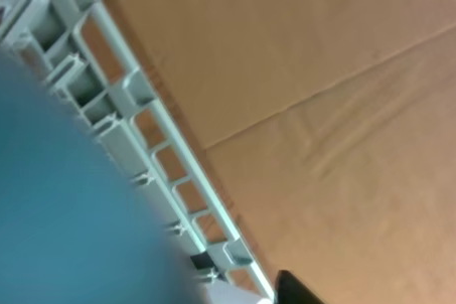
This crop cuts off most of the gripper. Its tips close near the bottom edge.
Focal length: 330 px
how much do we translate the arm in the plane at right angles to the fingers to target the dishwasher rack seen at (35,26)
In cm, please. left: 15.3, up: 7.5
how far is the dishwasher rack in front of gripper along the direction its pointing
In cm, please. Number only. 25.1
